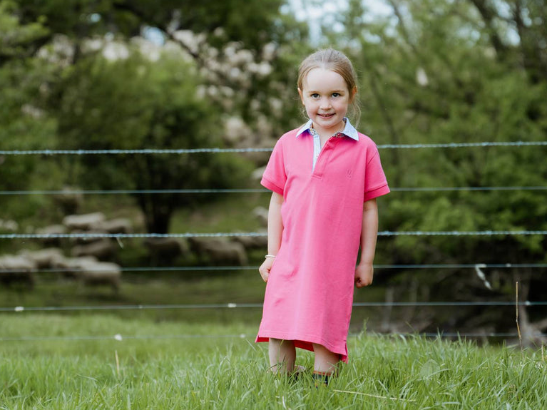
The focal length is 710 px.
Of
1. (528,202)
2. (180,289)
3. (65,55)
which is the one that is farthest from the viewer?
(180,289)

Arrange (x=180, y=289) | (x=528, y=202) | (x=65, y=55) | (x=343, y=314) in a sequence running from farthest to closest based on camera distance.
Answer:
(x=180, y=289) → (x=65, y=55) → (x=528, y=202) → (x=343, y=314)

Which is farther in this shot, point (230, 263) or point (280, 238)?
point (230, 263)

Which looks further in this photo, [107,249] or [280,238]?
[107,249]

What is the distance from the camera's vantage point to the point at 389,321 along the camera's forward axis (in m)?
10.3

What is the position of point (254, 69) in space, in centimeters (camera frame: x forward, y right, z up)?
(1203, -31, 230)

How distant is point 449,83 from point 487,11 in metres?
1.13

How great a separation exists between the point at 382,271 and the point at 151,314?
391 cm

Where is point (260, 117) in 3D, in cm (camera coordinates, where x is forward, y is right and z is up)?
(1338, -24, 165)

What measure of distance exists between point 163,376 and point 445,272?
7825mm

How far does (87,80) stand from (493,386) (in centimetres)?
1129

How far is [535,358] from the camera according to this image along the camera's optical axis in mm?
2908

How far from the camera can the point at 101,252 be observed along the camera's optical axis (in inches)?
660

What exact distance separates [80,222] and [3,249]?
7428mm

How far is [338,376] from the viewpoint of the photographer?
2572mm

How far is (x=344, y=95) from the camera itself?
2.58 meters

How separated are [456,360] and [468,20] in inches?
297

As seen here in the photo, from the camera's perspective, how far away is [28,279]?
1306 cm

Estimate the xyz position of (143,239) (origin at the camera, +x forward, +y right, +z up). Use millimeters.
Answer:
(17788, -3263, -861)

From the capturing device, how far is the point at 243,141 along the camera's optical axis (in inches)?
868

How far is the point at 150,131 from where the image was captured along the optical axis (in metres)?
17.8

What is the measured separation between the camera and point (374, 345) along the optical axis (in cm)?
325

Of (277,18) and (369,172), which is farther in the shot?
(277,18)
